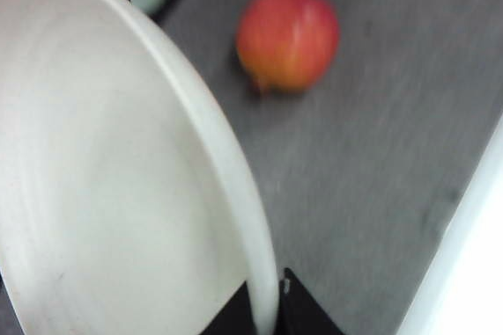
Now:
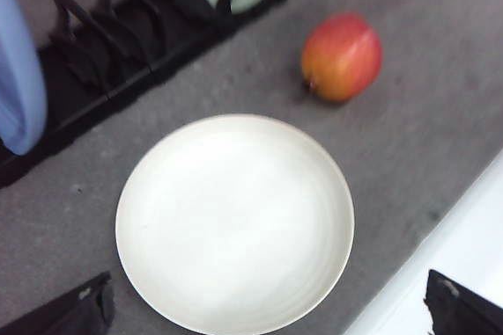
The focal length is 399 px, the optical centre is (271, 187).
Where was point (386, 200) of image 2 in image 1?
[390, 194]
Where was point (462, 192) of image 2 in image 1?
[479, 154]
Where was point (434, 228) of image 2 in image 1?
[456, 209]
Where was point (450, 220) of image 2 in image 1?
[472, 195]
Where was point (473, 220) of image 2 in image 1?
[499, 186]
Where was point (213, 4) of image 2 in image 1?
hidden
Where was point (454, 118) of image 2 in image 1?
[449, 56]
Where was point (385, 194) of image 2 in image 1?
[388, 187]
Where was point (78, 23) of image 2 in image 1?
out of view
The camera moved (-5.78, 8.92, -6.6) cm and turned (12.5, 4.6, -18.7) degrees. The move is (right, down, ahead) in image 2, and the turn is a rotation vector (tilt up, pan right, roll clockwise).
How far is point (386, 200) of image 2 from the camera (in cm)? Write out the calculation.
Same point in image 1: (390, 194)
Lens distortion: small
Without the rotation = (390, 194) rotated by (-12.5, -4.6, 18.7) degrees = (337, 314)
Shift in y = 314 − 200 = 114 px
Pixels from centre = 314 − 187 = 127 px
Depth = (focal length × move down − pixels from centre × move ahead) ÷ shift = (399 × 8.92 − 127 × (-6.6)) ÷ 114 = (3559.08 − (-838.2)) ÷ 114 = 4397.28 ÷ 114 = 38.6 cm
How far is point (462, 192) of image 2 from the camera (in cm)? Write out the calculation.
Same point in image 1: (479, 154)
Lens distortion: small
Without the rotation = (479, 154) rotated by (-12.5, -4.6, 18.7) degrees = (430, 302)
Shift in y = 302 − 192 = 110 px
Pixels from centre = 302 − 187 = 115 px
Depth = (focal length × move down − pixels from centre × move ahead) ÷ shift = (399 × 8.92 − 115 × (-6.6)) ÷ 110 = (3559.08 − (-759)) ÷ 110 = 4318.08 ÷ 110 = 39.3 cm
